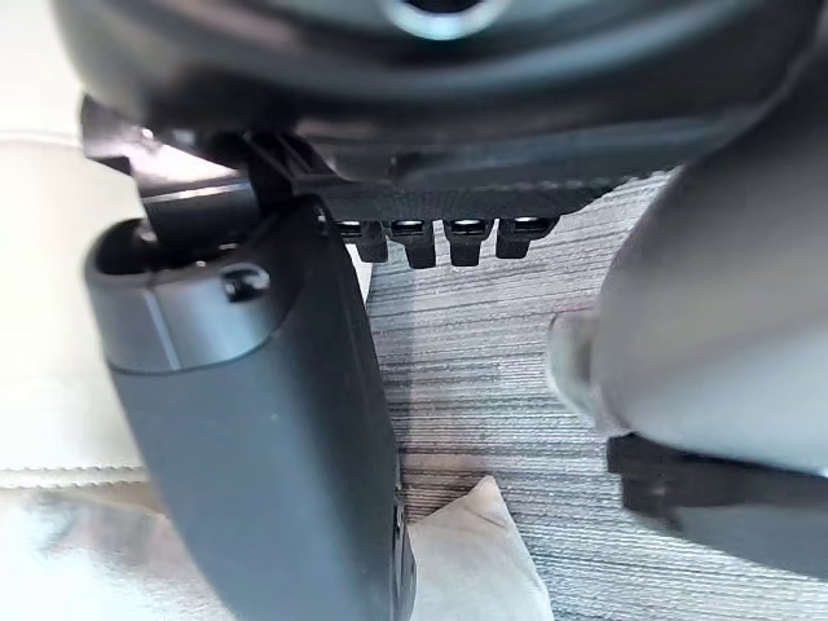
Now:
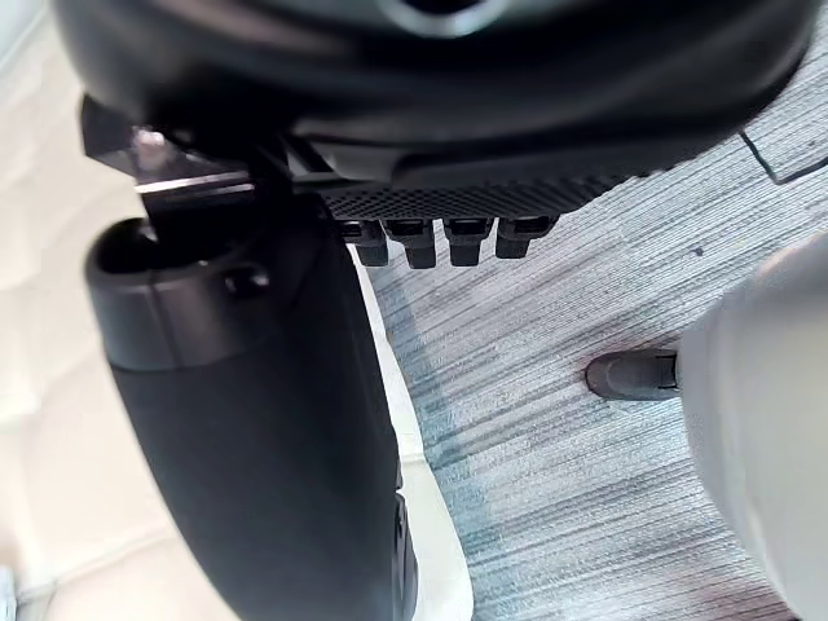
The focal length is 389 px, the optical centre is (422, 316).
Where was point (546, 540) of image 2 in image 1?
out of view
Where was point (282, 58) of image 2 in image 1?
on the gripper
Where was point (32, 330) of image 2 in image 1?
out of view
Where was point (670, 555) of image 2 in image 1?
out of view
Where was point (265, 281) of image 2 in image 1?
on the gripper
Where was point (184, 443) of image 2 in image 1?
on the gripper
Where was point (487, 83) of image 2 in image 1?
on the gripper
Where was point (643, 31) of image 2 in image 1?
on the gripper
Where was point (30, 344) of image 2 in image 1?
out of view
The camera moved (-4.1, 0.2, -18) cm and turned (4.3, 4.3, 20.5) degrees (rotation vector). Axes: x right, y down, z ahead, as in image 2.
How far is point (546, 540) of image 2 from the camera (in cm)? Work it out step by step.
In image 1: out of view, so can't triangulate
Depth ~ 55.7 cm
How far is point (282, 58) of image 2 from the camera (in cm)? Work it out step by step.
In image 1: it moves with the camera, so can't triangulate
Depth ~ 4.1 cm
